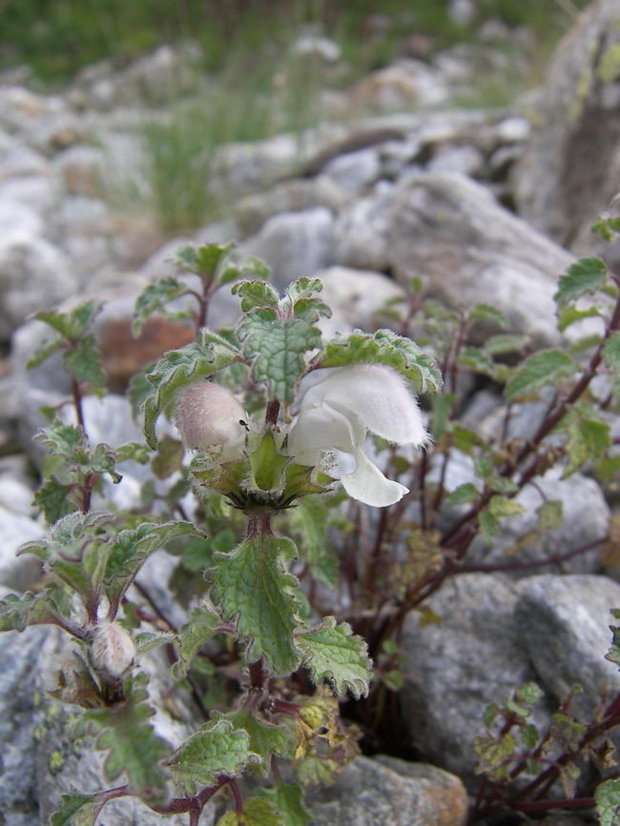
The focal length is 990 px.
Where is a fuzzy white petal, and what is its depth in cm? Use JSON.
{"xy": [371, 402], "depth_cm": 19.9}
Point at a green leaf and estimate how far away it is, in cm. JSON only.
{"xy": [260, 598], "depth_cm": 19.8}
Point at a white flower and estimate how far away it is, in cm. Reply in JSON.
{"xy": [353, 421], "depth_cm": 20.4}
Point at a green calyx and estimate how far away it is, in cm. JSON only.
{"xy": [258, 477], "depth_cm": 20.4}
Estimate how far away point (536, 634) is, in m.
0.297
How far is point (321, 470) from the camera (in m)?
0.208
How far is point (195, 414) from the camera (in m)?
0.196
